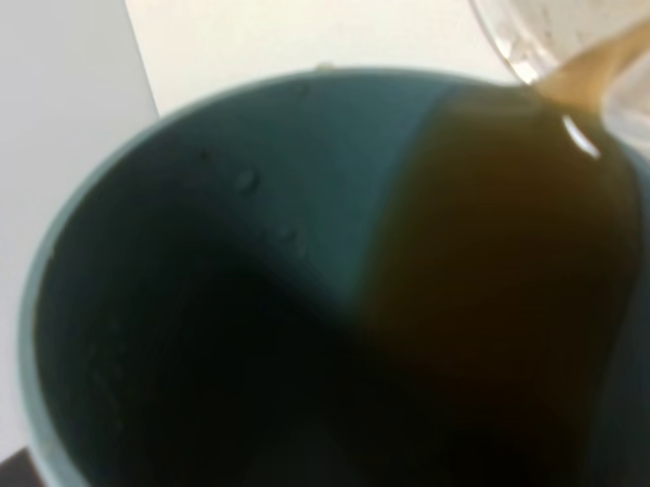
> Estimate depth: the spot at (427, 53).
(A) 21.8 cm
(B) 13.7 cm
A
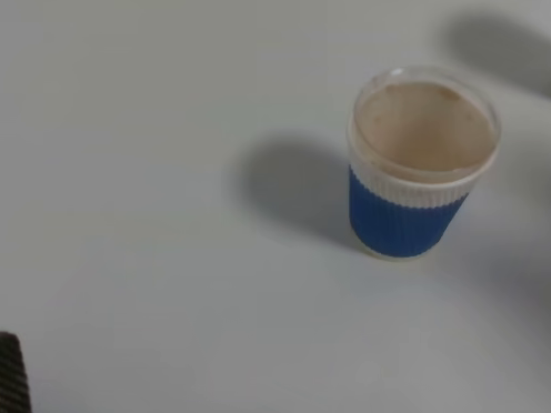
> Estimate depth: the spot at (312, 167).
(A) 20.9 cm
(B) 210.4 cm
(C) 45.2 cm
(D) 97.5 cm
C
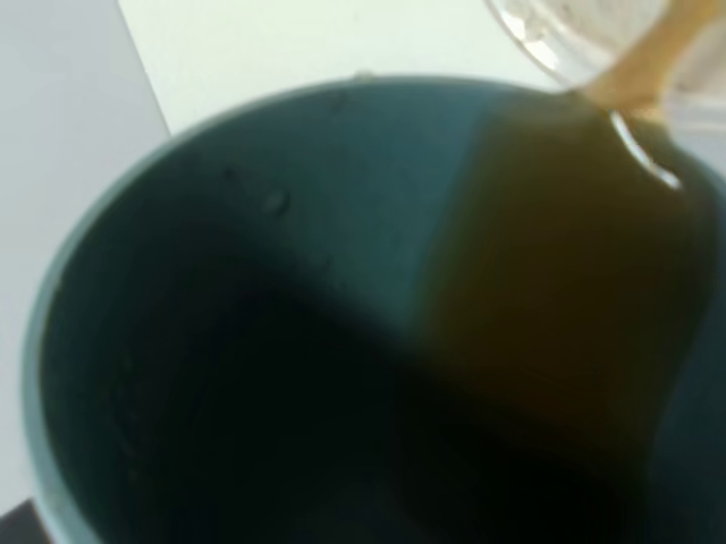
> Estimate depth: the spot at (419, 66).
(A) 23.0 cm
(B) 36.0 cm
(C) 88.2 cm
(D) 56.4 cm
A
